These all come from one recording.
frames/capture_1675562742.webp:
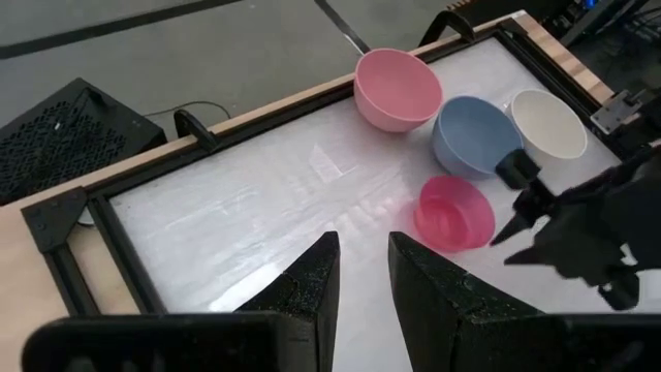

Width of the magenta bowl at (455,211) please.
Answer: 129 mm
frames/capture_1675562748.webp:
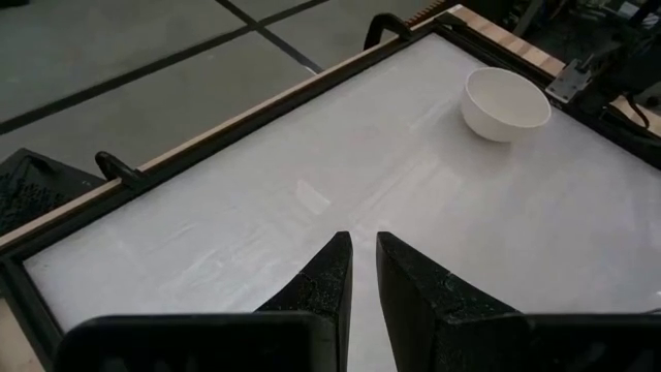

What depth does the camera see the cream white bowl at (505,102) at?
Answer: 642 mm
